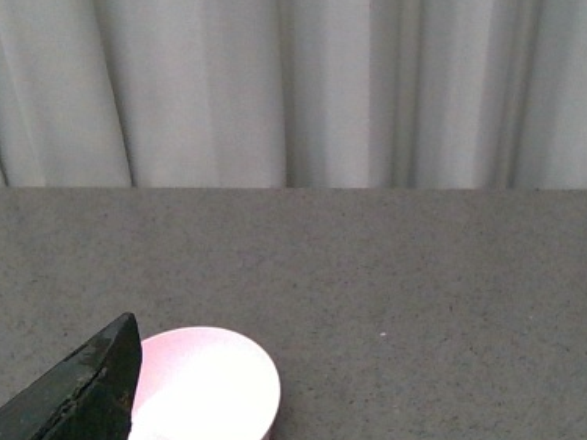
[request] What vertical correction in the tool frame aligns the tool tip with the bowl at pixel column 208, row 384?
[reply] Down: 27.5 centimeters
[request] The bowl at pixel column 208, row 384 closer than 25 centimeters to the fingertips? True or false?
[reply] False
